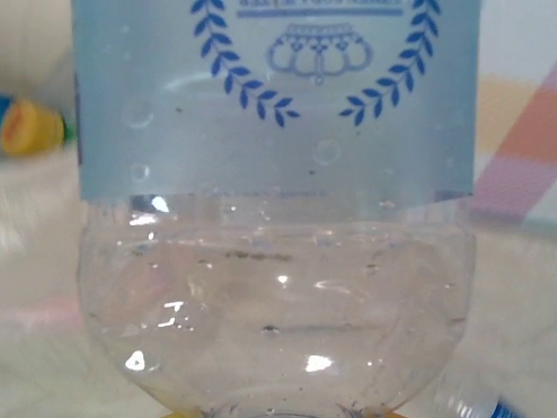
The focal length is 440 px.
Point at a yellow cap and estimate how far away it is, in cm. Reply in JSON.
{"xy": [32, 129], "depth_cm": 21.9}
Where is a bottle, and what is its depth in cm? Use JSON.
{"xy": [468, 408], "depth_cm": 36.6}
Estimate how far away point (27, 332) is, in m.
0.211
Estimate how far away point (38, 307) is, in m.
0.192
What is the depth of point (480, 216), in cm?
56.4
